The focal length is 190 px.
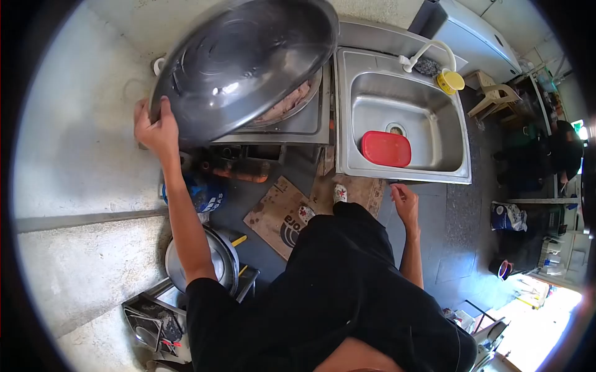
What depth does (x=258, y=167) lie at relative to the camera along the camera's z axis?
1.33 metres

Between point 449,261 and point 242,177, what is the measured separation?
207.9cm

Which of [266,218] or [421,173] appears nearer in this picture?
[421,173]

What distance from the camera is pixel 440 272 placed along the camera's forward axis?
4.644ft

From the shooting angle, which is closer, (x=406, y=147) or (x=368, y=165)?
(x=368, y=165)

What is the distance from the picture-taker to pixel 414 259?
422 millimetres

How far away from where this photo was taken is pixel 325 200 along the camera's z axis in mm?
1402

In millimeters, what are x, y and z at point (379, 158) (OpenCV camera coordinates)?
(305, -130, 752)

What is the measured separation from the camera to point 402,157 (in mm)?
752

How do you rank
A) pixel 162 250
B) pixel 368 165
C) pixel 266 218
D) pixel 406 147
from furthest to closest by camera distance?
pixel 266 218
pixel 162 250
pixel 406 147
pixel 368 165

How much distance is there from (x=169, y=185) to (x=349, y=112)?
0.59 meters

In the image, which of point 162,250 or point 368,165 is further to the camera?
point 162,250

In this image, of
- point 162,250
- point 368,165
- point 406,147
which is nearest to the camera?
point 368,165

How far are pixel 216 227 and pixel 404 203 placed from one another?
1453mm

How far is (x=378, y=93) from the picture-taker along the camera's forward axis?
0.76 m

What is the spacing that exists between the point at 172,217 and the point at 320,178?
46.97 inches

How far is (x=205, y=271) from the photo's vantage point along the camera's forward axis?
305 mm

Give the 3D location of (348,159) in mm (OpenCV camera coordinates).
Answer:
(138, -101, 611)

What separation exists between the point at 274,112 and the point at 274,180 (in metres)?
0.88

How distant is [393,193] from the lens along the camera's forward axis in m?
0.52

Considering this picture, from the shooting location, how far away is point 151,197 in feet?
3.06

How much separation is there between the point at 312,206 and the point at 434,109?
109.3 centimetres

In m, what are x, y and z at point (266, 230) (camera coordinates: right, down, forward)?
(-0.318, 0.329, 1.489)
